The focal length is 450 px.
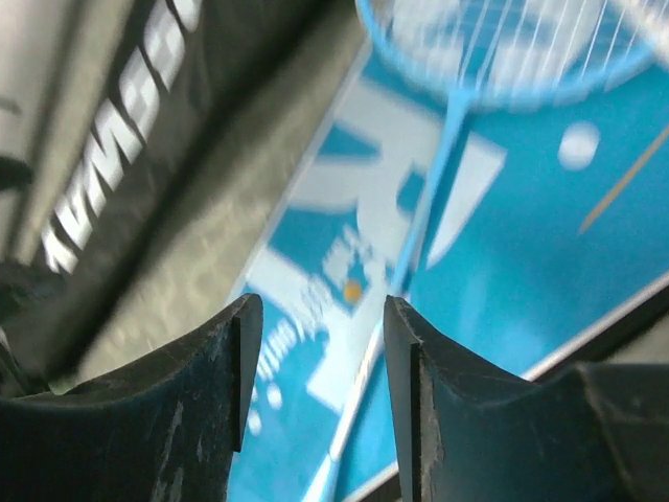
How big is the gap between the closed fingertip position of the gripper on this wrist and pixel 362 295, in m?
0.111

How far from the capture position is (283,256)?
0.283m

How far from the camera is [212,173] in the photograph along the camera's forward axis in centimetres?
33.5

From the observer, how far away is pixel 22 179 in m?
0.225

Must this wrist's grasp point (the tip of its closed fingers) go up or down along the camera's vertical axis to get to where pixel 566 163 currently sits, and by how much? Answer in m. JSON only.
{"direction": "up", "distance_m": 0.060}

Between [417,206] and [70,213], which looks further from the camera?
[70,213]

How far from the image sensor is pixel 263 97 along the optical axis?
1.035 ft

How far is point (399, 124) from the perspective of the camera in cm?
25.1

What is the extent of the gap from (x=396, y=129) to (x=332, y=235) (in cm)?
7.0

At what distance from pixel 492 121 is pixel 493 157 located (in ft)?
0.060

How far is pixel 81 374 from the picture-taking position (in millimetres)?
402

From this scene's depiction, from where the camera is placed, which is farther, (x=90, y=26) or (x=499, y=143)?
(x=90, y=26)

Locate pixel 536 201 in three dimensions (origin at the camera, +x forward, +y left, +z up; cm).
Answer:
(22.0, -9.9, 2.4)

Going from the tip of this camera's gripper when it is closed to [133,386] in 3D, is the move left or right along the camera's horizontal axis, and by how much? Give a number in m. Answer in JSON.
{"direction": "left", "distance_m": 0.031}

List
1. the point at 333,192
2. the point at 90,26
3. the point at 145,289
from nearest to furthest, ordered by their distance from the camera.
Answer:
1. the point at 333,192
2. the point at 145,289
3. the point at 90,26

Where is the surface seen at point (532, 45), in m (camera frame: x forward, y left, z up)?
(0.221, -0.098, 0.102)

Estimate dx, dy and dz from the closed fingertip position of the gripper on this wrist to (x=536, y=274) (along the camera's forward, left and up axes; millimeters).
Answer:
(69, -102, 7)

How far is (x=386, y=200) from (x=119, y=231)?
0.221 meters

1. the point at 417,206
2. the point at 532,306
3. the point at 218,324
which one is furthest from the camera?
the point at 417,206

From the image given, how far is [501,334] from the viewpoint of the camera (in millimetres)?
225

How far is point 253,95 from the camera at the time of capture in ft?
1.035

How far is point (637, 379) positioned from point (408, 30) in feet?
0.836

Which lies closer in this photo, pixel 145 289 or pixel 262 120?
pixel 262 120

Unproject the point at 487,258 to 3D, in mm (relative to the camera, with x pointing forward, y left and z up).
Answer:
(231, -78, -4)

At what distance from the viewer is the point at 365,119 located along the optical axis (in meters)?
0.260

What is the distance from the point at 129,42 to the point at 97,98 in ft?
0.192

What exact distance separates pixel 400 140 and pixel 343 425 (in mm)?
165
